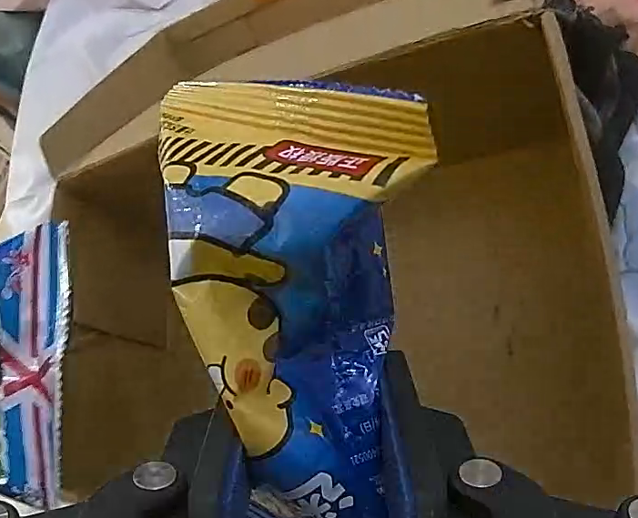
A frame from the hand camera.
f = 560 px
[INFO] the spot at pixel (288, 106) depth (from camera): 10 centimetres
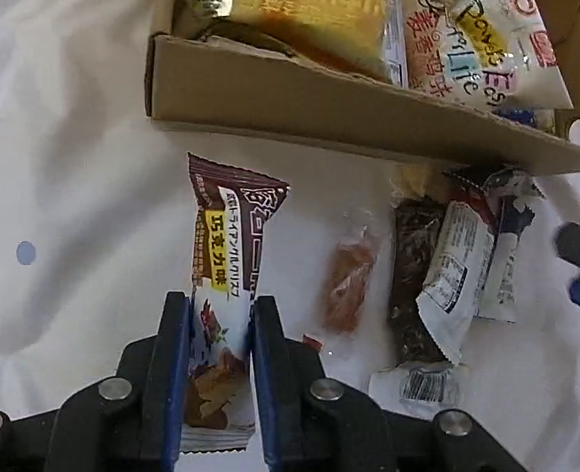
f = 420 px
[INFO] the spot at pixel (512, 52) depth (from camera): 20 centimetres
